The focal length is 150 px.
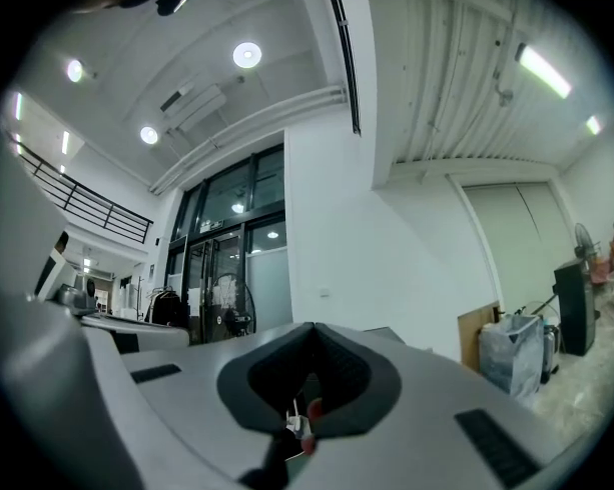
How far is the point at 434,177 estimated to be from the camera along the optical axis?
1647 millimetres

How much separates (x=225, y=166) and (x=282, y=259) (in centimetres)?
336.1

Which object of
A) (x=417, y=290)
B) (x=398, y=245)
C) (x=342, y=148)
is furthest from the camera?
(x=342, y=148)

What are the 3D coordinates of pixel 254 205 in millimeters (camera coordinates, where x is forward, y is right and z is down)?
(2937, -1051, -800)

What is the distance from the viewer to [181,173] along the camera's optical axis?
12.337 feet

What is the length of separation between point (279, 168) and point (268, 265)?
2.143m

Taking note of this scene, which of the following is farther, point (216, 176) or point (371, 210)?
point (216, 176)

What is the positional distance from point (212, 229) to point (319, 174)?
2.345 m

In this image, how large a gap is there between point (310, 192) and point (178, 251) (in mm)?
3763

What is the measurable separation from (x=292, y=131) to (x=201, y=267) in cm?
341.4

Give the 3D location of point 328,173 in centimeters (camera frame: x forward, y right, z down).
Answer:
(214.5, 31.0, -107.7)

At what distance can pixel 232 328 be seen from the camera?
3.668 ft

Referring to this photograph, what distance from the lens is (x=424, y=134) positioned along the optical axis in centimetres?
130.3

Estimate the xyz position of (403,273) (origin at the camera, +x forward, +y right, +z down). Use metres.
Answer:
(1.423, 1.018, 0.299)

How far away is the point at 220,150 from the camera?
347.0cm

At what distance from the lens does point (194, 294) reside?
261.1cm

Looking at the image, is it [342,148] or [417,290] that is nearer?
[417,290]

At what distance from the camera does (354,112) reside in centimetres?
195.7

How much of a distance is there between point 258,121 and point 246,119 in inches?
11.19

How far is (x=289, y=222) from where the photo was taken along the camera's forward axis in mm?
2041

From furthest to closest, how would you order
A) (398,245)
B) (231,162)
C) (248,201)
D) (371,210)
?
1. (231,162)
2. (248,201)
3. (371,210)
4. (398,245)

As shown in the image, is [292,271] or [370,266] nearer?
[370,266]

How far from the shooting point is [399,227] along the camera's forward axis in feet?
5.219
